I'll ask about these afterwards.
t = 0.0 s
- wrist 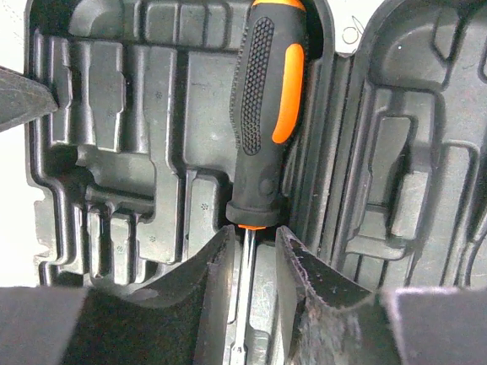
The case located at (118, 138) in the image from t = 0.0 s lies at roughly 6.6 inches from the camera.
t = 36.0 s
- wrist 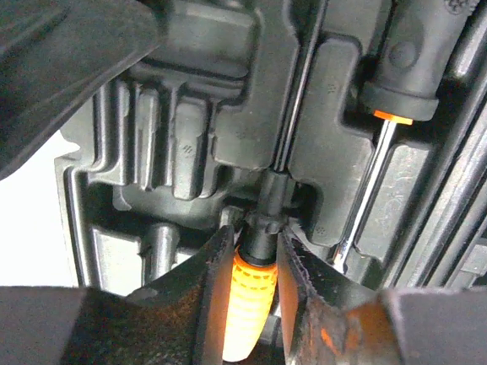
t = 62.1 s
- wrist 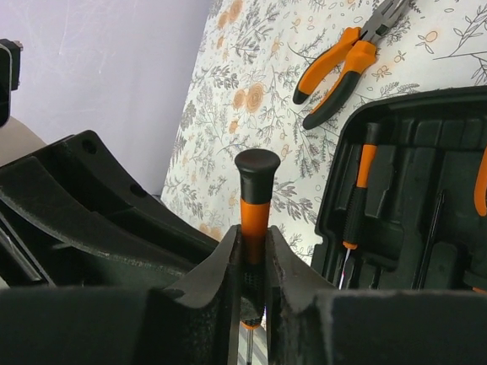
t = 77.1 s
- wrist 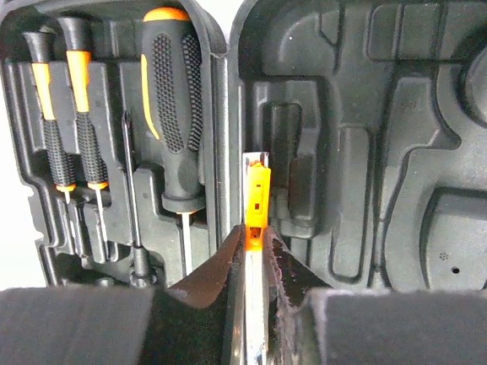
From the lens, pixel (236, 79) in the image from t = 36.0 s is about 4.6 inches away.
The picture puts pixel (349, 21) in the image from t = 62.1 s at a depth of 12.3 inches.
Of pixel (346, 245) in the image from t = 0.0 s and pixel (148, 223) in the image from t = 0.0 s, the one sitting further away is pixel (148, 223) in the image from t = 0.0 s.
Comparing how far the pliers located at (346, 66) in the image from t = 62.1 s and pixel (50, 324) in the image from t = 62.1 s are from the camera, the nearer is pixel (50, 324) in the image from t = 62.1 s.
